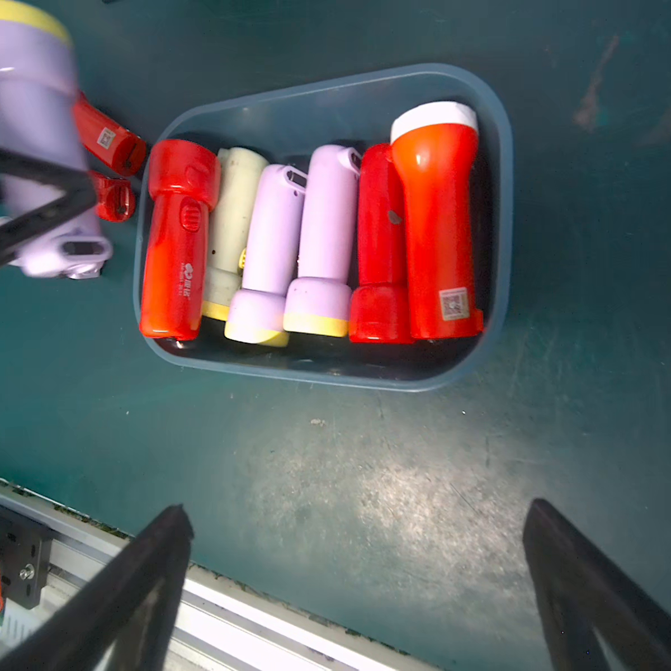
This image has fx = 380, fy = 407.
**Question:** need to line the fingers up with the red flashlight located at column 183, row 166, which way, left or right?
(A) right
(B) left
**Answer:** B

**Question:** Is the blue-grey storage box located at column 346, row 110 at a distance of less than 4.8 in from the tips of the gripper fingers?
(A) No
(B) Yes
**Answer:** A

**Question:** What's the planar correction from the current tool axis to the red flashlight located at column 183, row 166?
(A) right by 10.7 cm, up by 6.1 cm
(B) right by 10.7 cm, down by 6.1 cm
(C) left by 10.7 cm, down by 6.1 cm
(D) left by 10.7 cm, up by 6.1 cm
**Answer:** D

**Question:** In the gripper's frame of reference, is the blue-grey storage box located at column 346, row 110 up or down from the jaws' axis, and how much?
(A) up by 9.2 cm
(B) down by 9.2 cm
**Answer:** A

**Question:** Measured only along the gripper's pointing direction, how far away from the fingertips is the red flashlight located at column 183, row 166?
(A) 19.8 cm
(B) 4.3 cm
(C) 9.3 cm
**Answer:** A

